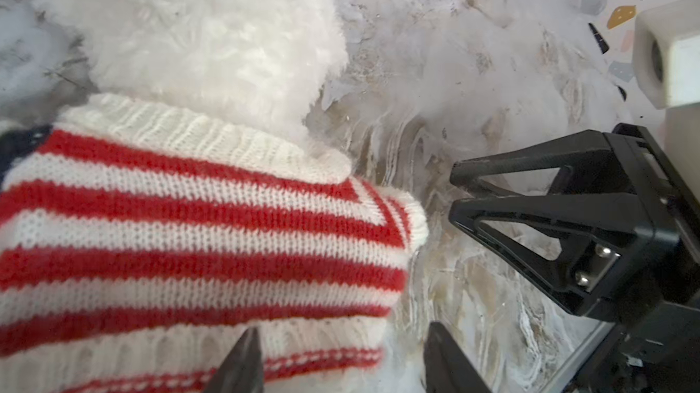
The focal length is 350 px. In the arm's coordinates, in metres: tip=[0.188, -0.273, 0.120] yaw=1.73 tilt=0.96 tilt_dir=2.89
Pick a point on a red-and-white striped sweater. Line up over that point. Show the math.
Red-and-white striped sweater: at (173, 231)
Going straight down, the gripper lands at: (299, 343)
Error right in the picture ~ -0.042 m
Error up in the picture ~ 0.031 m
Picture right, in the arm's axes = (cos(yaw), sin(yaw)) = (cos(1.73), sin(1.73)) = (-0.159, 0.987)
Picture up, in the arm's axes = (-sin(yaw), cos(yaw)) = (-0.987, -0.159)
Move = error right * picture right + error up * picture up = -0.042 * (-0.159, 0.987) + 0.031 * (-0.987, -0.159) = (-0.024, -0.046) m
New position = tip + move = (0.188, -0.273) + (-0.024, -0.046) = (0.164, -0.319) m
Distance to move = sqrt((-0.024)**2 + (-0.046)**2) = 0.052 m
Lined up before the move (within 0.02 m)? 0.052 >= 0.02, so no
